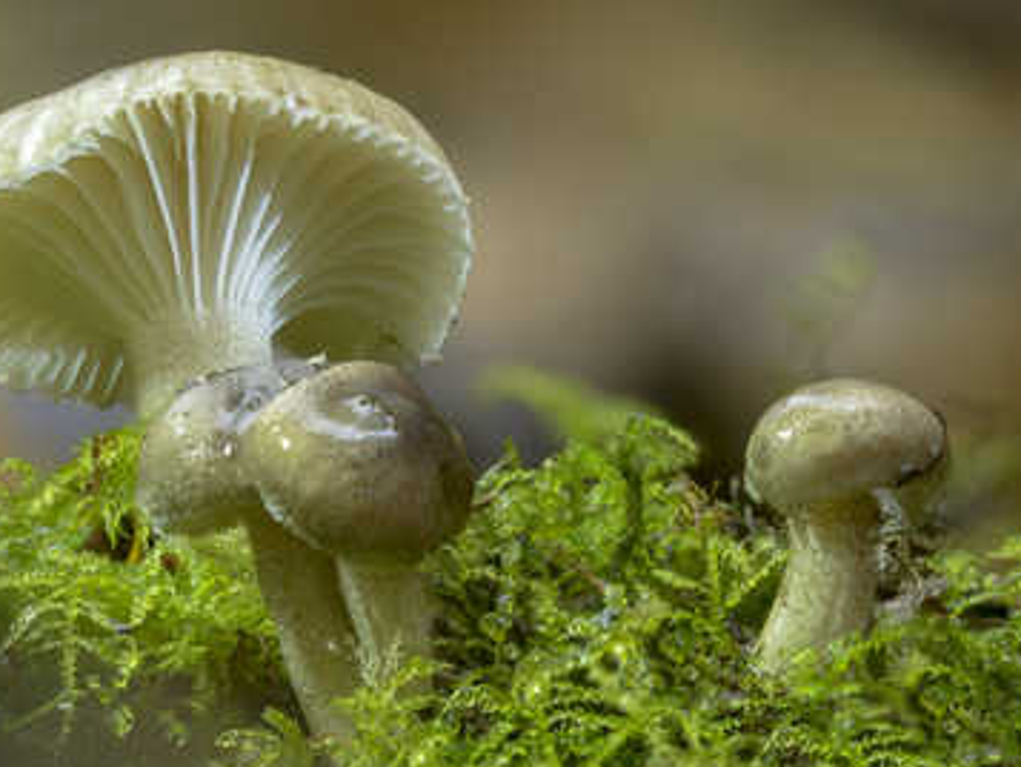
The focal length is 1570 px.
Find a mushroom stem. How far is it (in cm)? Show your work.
Position in the image: (307, 622)
Opposite edges: (267, 516), (344, 739)
Size in the image = sqrt((344 - 267)^2 + (739 - 516)^2) = 236 px
Physical size: about 2.0 cm
Distance from the camera = focal length * physical size / size in the image = 1570 * 2.0 / 236 = 13.3 cm
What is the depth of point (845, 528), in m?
0.13
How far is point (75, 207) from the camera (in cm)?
15.9
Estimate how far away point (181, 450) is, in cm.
12.8
